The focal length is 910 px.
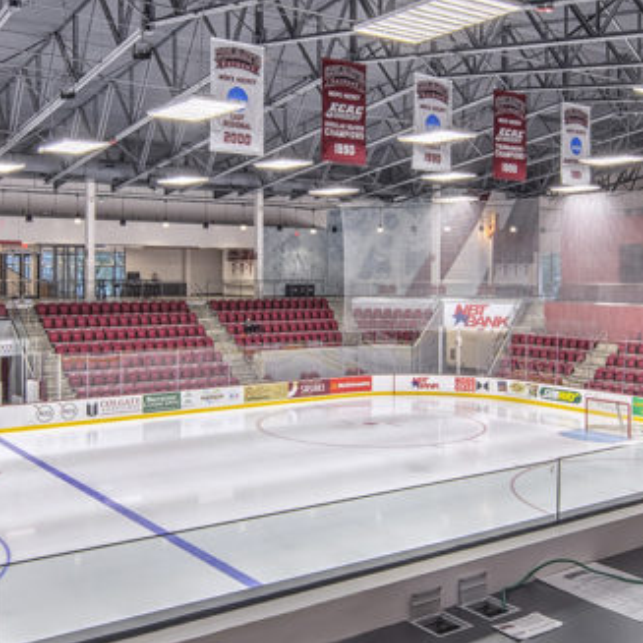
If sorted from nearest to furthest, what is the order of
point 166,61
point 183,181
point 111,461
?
point 111,461, point 166,61, point 183,181

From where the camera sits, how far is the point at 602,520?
3.64m

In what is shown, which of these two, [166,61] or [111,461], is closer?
[111,461]

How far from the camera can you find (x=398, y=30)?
9.33 meters

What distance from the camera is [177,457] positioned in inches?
565

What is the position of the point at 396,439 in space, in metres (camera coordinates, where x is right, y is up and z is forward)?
(1.33, -2.10, 16.07)

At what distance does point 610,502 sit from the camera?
379 cm

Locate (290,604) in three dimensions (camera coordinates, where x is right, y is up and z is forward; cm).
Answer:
(-9, -83, 264)

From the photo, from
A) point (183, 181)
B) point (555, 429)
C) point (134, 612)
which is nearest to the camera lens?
point (134, 612)

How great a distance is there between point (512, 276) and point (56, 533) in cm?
1815

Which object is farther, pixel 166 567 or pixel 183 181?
pixel 183 181

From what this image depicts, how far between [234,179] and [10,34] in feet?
42.7

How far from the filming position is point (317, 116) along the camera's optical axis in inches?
1033

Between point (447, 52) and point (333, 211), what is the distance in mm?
22156

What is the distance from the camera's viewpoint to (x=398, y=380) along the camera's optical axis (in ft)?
68.4

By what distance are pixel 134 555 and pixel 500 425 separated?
15.3 metres

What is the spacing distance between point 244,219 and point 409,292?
12.3m

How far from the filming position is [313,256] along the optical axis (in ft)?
118

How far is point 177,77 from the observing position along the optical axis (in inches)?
723

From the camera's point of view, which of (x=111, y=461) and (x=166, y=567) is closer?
(x=166, y=567)

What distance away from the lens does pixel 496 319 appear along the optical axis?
22.8 metres

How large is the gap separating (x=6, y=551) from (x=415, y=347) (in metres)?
13.3

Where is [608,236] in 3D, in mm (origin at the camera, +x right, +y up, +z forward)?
(8498, 2482, 27151)
